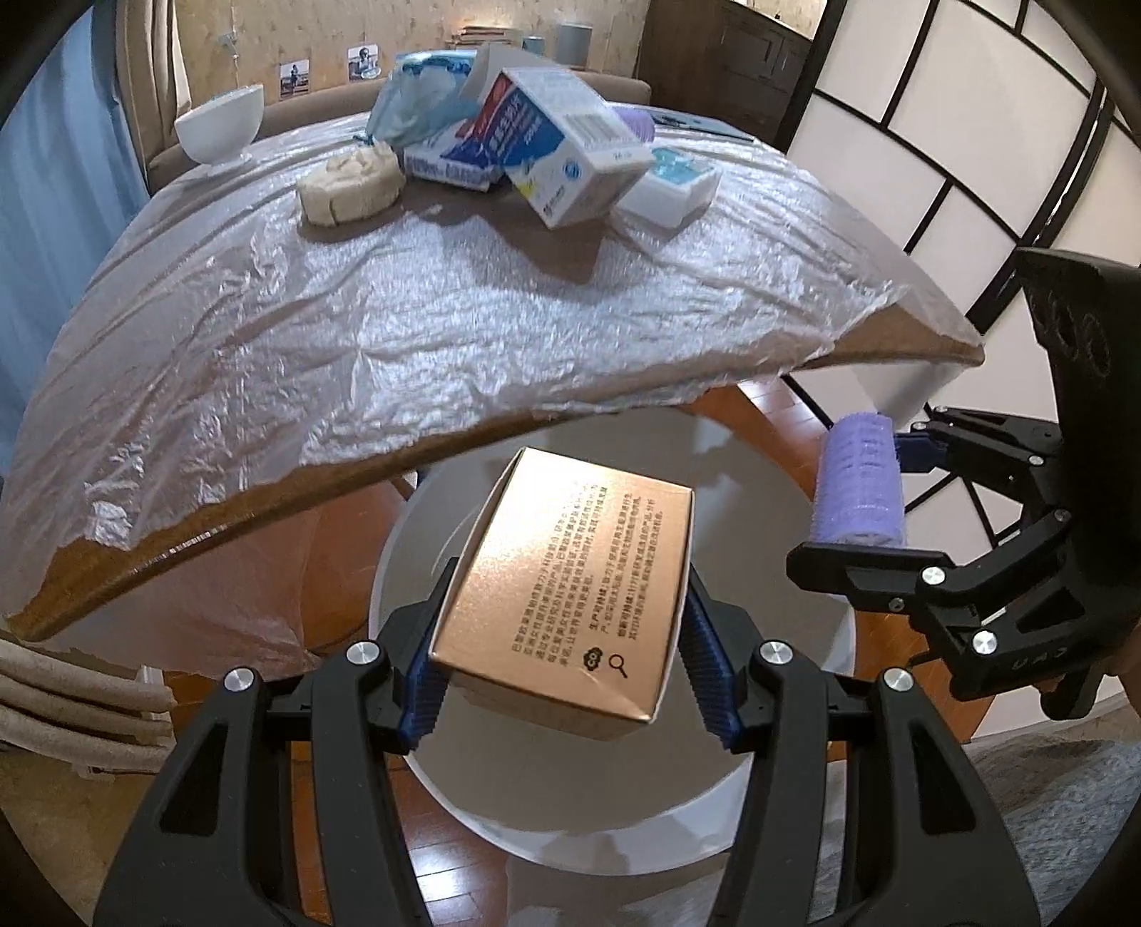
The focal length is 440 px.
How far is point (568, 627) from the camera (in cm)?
7.6
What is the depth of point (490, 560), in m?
0.086
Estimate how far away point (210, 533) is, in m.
0.088
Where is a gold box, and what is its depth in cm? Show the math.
Position in the image: (570, 570)
Edges: (458, 565), (679, 622)
Span in pixels = sqrt((679 - 458)^2 + (622 - 565)^2) = 228 px
True span ≈ 4.5 cm
Distance = focal length * true span / span in pixels = 440 * 4.5 / 228 = 8.7 cm
